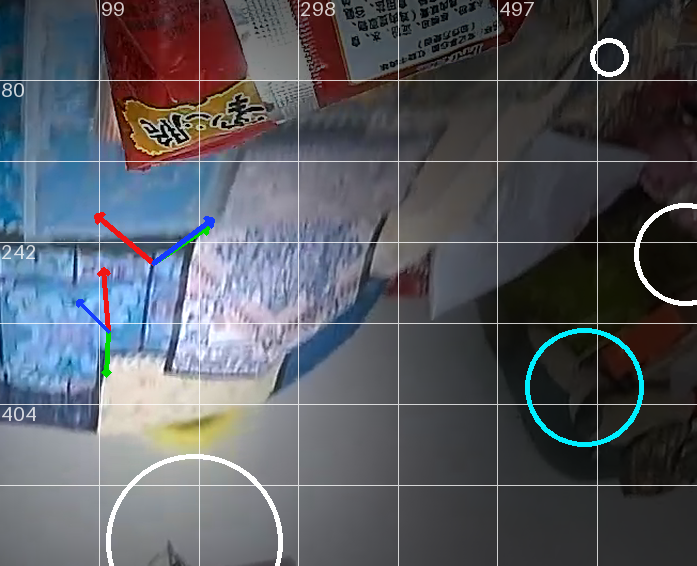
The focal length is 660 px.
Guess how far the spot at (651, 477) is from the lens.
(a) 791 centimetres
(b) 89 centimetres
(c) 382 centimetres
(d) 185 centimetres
(d)
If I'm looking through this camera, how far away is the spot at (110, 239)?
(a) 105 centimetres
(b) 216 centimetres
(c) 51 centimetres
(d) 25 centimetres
(c)
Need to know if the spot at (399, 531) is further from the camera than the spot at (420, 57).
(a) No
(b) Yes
(b)
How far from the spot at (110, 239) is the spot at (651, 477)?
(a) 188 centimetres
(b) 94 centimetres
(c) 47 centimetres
(a)
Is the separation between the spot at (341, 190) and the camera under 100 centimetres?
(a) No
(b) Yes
(b)
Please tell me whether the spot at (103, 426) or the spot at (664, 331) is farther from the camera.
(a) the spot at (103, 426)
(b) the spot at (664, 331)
(b)
